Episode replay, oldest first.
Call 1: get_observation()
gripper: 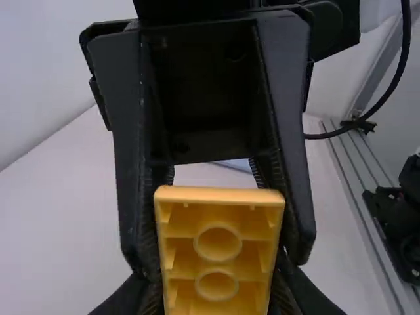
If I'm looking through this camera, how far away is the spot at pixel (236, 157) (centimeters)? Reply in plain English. Around 13.2 cm.
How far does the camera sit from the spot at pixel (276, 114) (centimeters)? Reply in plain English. About 7.1 cm from the camera.
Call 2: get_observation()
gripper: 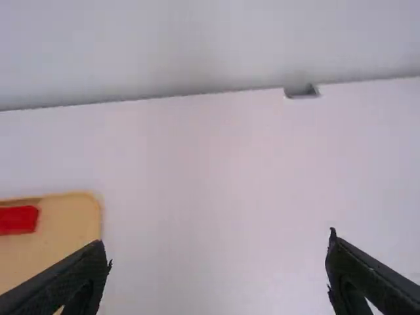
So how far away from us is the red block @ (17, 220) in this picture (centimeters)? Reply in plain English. The depth is 32.2 cm.
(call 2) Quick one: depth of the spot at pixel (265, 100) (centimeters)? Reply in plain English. 47.4 cm from the camera.
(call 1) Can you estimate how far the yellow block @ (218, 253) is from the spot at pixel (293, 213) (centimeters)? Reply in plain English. Looks like 2.3 cm.
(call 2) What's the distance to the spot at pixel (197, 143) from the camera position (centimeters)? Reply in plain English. The camera is 41.8 cm from the spot at pixel (197, 143).
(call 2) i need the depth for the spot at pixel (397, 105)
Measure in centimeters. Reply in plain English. Depth: 47.4 cm.
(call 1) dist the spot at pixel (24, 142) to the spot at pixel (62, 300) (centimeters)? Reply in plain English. ~35.4 cm
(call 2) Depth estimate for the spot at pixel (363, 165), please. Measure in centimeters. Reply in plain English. It's about 40.4 cm away.
